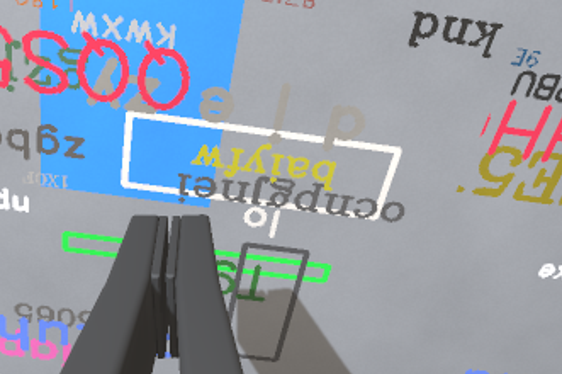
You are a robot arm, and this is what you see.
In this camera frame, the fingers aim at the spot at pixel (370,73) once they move up.
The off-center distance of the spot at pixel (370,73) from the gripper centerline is 51 mm to the right.
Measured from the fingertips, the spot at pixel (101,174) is 40 mm away.
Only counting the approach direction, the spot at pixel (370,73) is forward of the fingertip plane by 31 mm.
